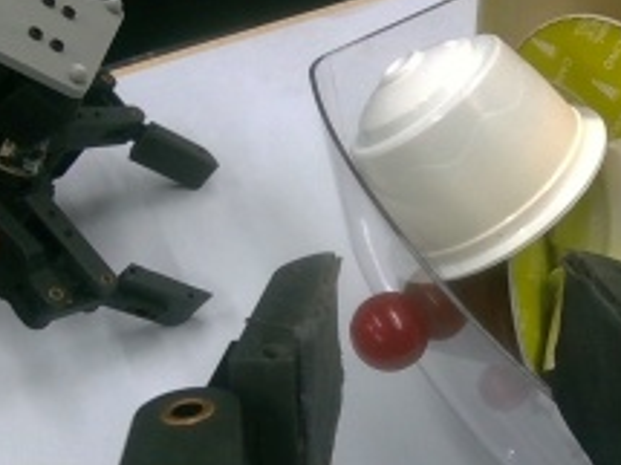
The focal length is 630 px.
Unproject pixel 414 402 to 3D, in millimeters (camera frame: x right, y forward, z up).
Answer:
(44, 259, -72)

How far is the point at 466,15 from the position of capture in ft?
0.575

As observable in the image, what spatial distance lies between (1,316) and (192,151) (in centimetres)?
11.8

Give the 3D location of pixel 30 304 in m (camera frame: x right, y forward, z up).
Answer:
(-0.102, 0.245, -0.027)

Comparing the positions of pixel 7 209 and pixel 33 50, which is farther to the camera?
pixel 7 209

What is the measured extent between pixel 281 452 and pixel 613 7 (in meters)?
0.176

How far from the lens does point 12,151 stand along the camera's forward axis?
0.255m

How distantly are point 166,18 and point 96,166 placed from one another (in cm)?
16.5

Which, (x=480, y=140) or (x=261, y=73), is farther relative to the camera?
(x=261, y=73)

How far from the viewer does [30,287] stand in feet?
0.797

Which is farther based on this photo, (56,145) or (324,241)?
(324,241)

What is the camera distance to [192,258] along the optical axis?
1.052 ft

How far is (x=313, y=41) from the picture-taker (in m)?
0.434

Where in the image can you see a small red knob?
(388,333)

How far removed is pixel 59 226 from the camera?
261 mm

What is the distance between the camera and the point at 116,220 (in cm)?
34.0

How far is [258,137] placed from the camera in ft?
1.230

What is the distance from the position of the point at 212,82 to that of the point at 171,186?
91 mm
